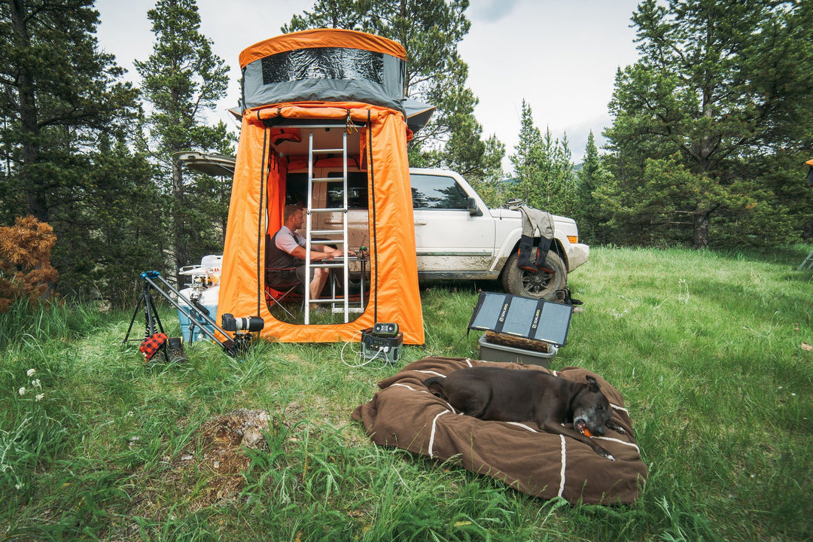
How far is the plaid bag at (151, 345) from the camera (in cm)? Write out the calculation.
Endpoints: (166, 335), (144, 359)
Actual size ≈ 27.5 cm
Apparent size = √((166 - 144)² + (359 - 335)²) = 33 px
Focal length ≈ 360 px
Distance = focal length · actual size / apparent size = 360 · 27.5 / 33 = 300.0 cm
